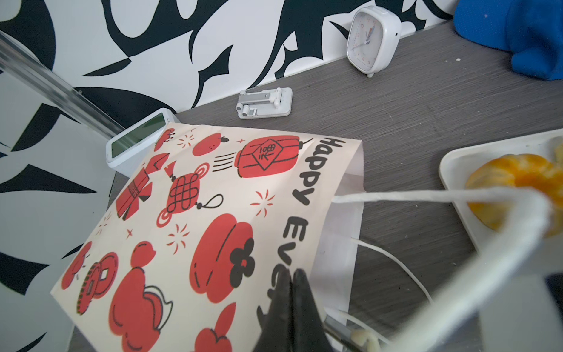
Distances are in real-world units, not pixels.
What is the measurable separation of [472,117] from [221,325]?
1.354ft

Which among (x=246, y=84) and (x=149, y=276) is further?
(x=246, y=84)

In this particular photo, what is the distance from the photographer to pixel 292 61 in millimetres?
455

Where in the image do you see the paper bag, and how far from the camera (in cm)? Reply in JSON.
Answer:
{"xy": [214, 214], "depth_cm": 16.8}

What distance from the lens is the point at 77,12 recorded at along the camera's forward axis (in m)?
0.335

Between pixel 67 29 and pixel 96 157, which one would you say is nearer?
pixel 67 29

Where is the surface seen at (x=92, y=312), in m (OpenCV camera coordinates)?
(-0.156, 0.105, 0.177)

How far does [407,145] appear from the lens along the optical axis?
30.3 cm

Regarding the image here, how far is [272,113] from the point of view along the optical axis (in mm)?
386

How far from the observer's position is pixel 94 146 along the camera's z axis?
47.3cm

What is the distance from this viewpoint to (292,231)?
0.125 meters

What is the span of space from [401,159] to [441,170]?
1.97 inches

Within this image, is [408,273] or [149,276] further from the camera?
[408,273]

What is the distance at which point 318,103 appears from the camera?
0.386 meters

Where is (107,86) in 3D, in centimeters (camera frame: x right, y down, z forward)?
(-37.1, -18.0, 43.7)

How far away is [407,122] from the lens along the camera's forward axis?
32.0 centimetres

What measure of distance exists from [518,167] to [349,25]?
0.374 metres

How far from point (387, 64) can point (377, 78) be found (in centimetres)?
2.7
